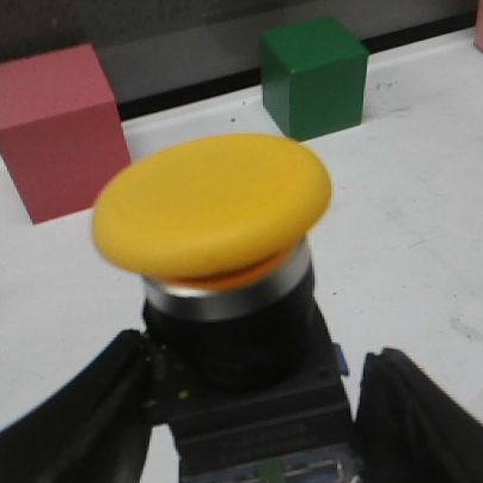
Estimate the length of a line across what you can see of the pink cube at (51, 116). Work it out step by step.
Physical size ≈ 8.4 cm
Endpoints: (36, 55), (76, 210)
Apparent size = √((76 − 36)² + (210 − 55)²) = 160 px
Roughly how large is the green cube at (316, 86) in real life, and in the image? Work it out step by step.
Physical size ≈ 6.8 cm
Endpoints: (313, 20), (319, 136)
Apparent size = √((319 − 313)² + (136 − 20)²) = 116 px
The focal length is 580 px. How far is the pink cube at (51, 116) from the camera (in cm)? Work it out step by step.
Distance from the camera = focal length × physical size ÷ apparent size = 580 × 8.4 ÷ 160 = 30.4 cm
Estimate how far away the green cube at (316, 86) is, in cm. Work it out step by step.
Distance from the camera = focal length × physical size ÷ apparent size = 580 × 6.8 ÷ 116 = 34.0 cm
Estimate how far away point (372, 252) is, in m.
0.293
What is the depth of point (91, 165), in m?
0.306
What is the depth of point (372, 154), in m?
0.345
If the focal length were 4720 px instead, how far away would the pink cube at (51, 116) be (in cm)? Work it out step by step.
Distance from the camera = focal length × physical size ÷ apparent size = 4720 × 8.4 ÷ 160 = 247.8 cm
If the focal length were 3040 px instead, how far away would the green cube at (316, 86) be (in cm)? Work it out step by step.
Distance from the camera = focal length × physical size ÷ apparent size = 3040 × 6.8 ÷ 116 = 178.2 cm
